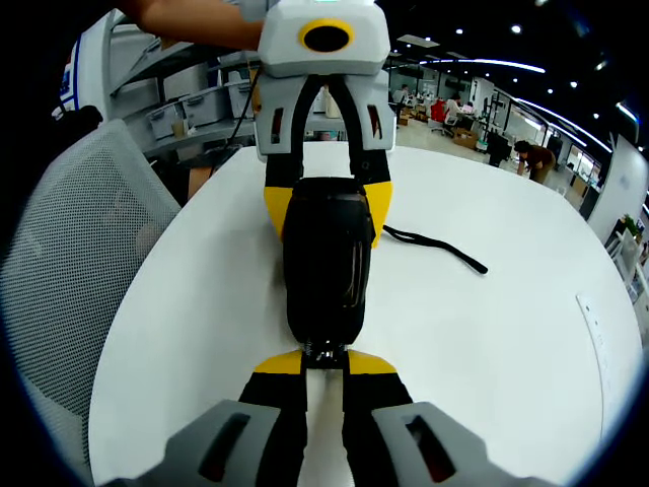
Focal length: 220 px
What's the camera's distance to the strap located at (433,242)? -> The camera is 19.9 centimeters from the strap located at (433,242).
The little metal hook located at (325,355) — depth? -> It's roughly 11.0 centimeters from the lens.
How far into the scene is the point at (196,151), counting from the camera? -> I'd say 163.1 centimeters.
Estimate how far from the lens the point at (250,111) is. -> It's about 92.2 centimeters away.
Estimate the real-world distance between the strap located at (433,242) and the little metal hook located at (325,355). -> About 15.6 centimeters, straight-line.
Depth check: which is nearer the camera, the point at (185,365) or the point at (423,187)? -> It looks like the point at (185,365) is nearer.
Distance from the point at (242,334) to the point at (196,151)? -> The distance is about 217.5 centimeters.
